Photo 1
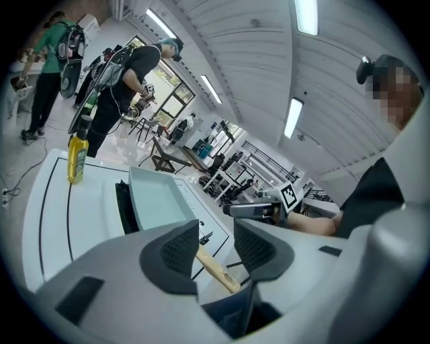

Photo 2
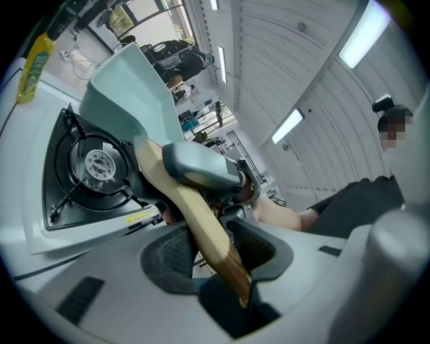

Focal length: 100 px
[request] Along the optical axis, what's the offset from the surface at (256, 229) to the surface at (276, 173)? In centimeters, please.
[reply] 332 centimetres
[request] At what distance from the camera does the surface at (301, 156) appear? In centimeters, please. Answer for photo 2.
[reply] 202 centimetres
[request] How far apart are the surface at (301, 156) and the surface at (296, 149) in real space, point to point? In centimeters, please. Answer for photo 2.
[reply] 23 centimetres
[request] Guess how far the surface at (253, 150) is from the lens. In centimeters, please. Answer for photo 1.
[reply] 400 centimetres
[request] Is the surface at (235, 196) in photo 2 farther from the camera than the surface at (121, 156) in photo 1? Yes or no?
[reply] No
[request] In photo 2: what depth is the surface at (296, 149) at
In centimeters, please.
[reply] 209 centimetres
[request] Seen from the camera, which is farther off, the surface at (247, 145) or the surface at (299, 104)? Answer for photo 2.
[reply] The surface at (247, 145)
